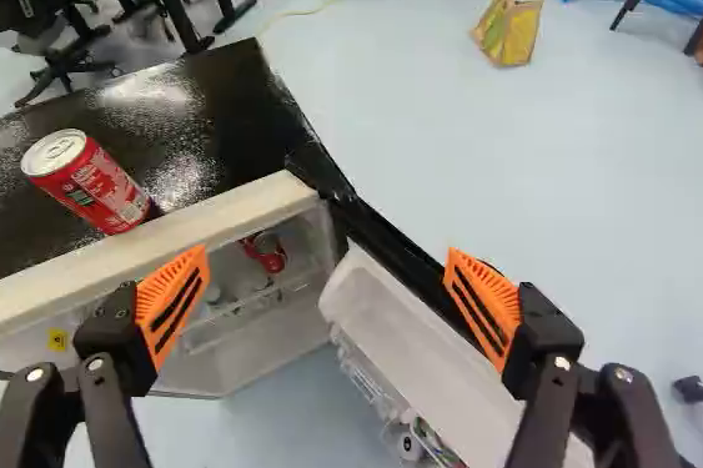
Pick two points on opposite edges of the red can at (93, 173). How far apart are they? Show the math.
Actual span ≈ 5.8 cm
Endpoints: (69, 207), (108, 154)
Span in pixels = √((108 − 69)² + (207 − 154)²) = 66 px
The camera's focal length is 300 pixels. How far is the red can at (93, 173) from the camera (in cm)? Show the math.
Depth = focal length × actual span / span in pixels = 300 × 5.8 / 66 = 26.4 cm
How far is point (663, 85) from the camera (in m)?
1.581
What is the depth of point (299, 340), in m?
0.909
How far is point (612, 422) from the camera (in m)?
0.096
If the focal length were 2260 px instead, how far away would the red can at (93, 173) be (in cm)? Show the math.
Depth = focal length × actual span / span in pixels = 2260 × 5.8 / 66 = 198.6 cm
